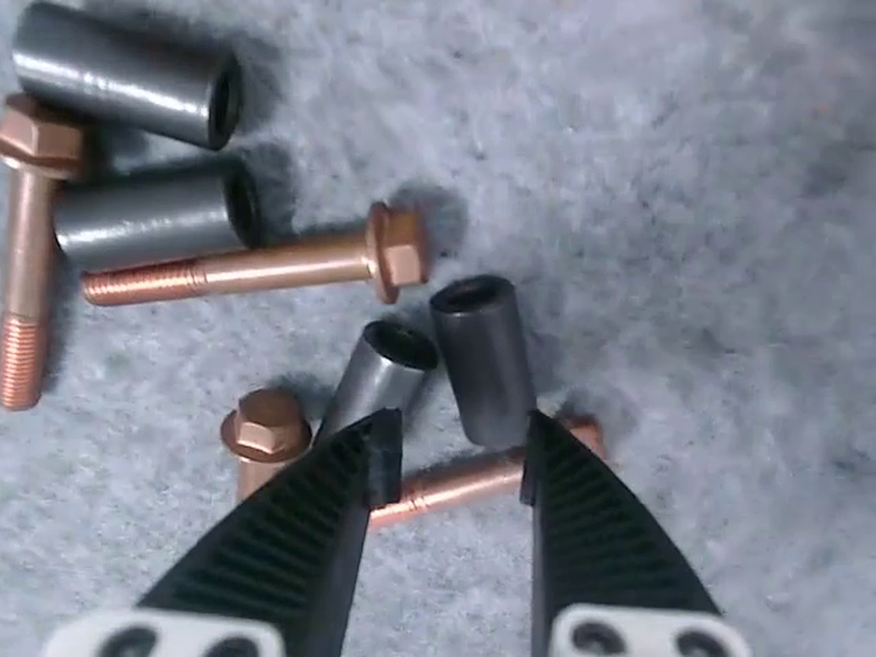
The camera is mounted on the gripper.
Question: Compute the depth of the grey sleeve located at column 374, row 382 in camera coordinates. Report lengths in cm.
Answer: about 14 cm

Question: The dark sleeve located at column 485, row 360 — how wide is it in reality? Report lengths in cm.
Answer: about 2 cm

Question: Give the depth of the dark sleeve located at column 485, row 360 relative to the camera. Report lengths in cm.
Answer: about 13 cm

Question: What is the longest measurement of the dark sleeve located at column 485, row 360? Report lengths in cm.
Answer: about 4 cm

